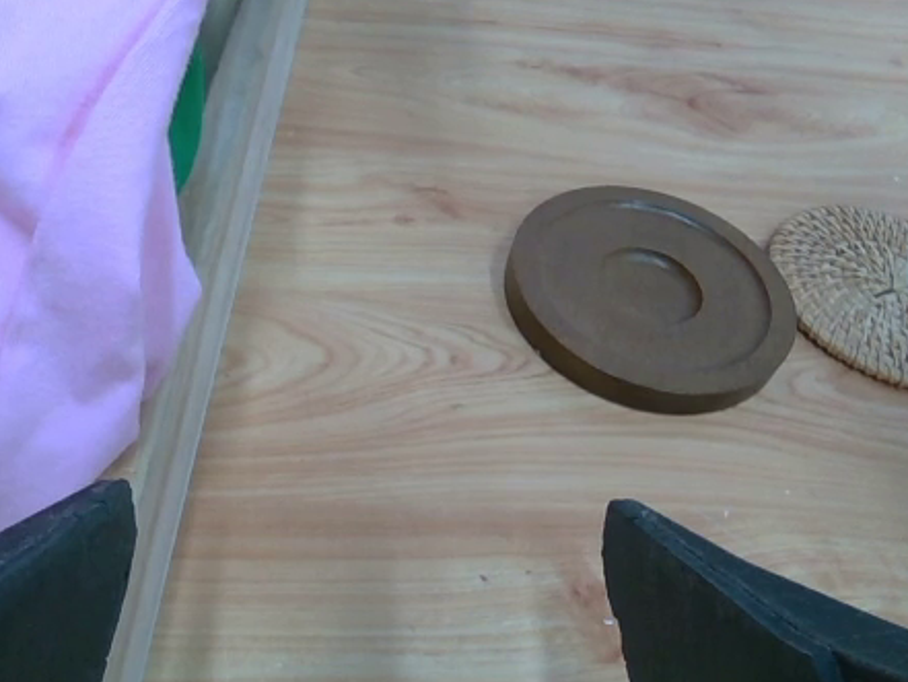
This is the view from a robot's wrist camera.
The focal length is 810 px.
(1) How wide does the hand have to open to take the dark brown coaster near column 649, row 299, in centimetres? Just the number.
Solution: 10.6
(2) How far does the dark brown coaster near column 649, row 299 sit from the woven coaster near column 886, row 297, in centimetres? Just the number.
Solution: 10.1
